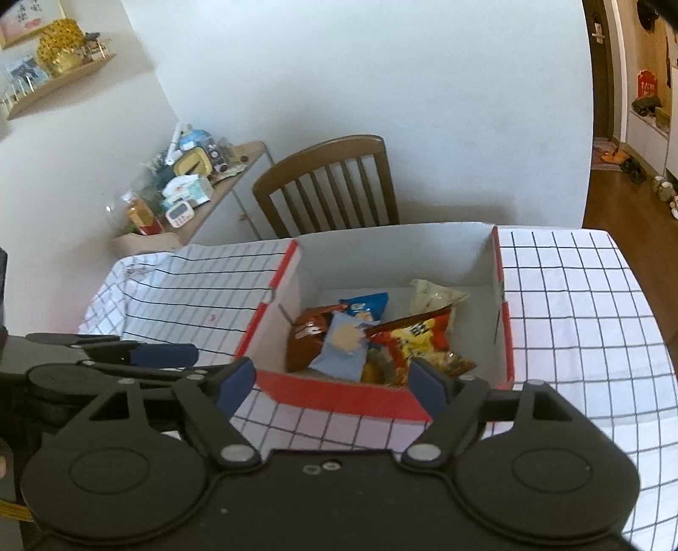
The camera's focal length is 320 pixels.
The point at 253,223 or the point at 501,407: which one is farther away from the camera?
The point at 253,223.

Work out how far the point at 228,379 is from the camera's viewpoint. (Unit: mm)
102 mm.

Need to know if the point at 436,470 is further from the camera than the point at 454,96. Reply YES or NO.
NO.

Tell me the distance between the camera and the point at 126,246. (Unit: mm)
824 mm.

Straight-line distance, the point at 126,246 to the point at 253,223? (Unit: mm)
453 mm.

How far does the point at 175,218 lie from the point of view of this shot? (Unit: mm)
837 mm.

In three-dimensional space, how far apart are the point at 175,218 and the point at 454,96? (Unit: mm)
976 mm.

